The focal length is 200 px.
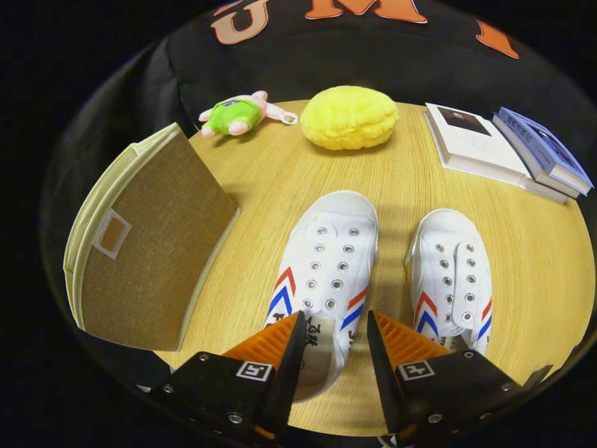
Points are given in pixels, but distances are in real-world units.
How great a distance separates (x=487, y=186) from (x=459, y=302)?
242mm

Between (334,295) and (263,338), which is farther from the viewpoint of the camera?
(334,295)

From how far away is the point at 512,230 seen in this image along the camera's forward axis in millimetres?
163

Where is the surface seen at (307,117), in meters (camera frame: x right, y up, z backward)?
(0.006, 0.189, -0.278)

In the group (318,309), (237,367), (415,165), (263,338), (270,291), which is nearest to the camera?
(237,367)

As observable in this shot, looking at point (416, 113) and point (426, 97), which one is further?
point (426, 97)

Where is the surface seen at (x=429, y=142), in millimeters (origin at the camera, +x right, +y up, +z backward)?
(229, 177, -289)

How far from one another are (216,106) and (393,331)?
1.855ft

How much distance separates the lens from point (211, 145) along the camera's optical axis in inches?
18.77

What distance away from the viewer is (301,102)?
1.679 feet

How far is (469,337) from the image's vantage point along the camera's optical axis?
91mm

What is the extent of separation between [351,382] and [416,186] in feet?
0.944

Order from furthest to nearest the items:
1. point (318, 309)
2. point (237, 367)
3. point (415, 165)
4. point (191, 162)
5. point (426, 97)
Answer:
1. point (426, 97)
2. point (415, 165)
3. point (191, 162)
4. point (318, 309)
5. point (237, 367)

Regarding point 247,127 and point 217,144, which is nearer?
point 247,127

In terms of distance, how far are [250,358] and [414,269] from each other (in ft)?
0.494

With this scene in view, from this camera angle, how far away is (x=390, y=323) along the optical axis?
10.8 centimetres

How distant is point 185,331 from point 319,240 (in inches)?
9.13

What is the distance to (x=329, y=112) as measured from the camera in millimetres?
246

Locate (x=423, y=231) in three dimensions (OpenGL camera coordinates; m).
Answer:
(0.117, -0.007, -0.167)

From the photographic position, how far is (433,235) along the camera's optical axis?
0.517 ft

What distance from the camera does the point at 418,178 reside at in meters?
0.251

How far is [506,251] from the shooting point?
15.3 cm

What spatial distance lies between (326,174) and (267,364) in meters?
0.283
